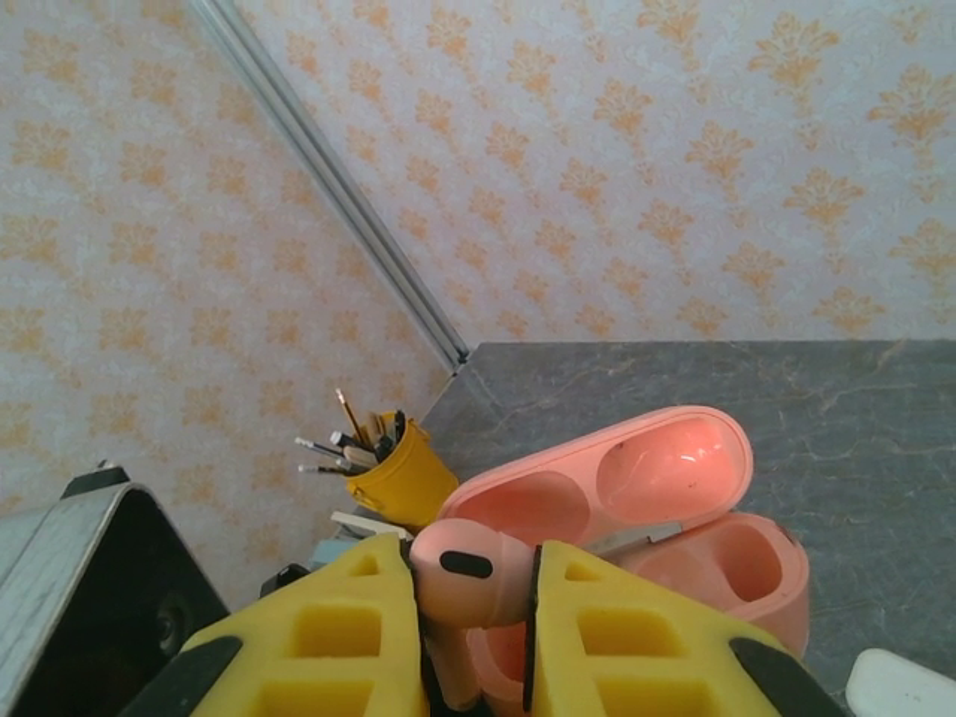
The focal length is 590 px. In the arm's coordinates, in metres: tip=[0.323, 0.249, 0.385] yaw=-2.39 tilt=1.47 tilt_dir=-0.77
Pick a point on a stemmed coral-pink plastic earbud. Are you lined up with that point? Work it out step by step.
Stemmed coral-pink plastic earbud: at (459, 563)
Spot straight below the gripper: (486, 573)
Gap right in the picture ≈ 0.002 m
Gap up in the picture ≈ -0.008 m
Picture right, in the arm's axes = (cos(yaw), sin(yaw)) = (cos(-2.39), sin(-2.39)) = (-0.731, -0.683)
Picture up, in the arm's axes = (-sin(yaw), cos(yaw)) = (0.683, -0.731)
Move = gap right × picture right + gap up × picture up = 0.002 × (-0.731, -0.683) + (-0.008) × (0.683, -0.731) = (-0.007, 0.004) m
Target = tip + move = (0.323, 0.249) + (-0.007, 0.004) = (0.316, 0.253) m
Length of the move = √((-0.007)² + 0.004²) = 0.008 m
Lined up (within 0.02 m)? 0.008 < 0.02, so yes
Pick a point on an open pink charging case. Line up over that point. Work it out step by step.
Open pink charging case: at (657, 486)
Spot straight below the gripper: (486, 573)
Gap right in the picture ≈ 0.028 m
Gap up in the picture ≈ 0.020 m
Picture right, in the arm's axes = (cos(yaw), sin(yaw)) = (cos(-2.39), sin(-2.39)) = (-0.731, -0.683)
Picture up, in the arm's axes = (-sin(yaw), cos(yaw)) = (0.683, -0.731)
Move = gap right × picture right + gap up × picture up = 0.028 × (-0.731, -0.683) + 0.020 × (0.683, -0.731) = (-0.007, -0.034) m
Target = tip + move = (0.323, 0.249) + (-0.007, -0.034) = (0.316, 0.215) m
Length of the move = √((-0.007)² + (-0.034)²) = 0.035 m
Already lined up (within 0.02 m)? 0.035 ≥ 0.02, so no
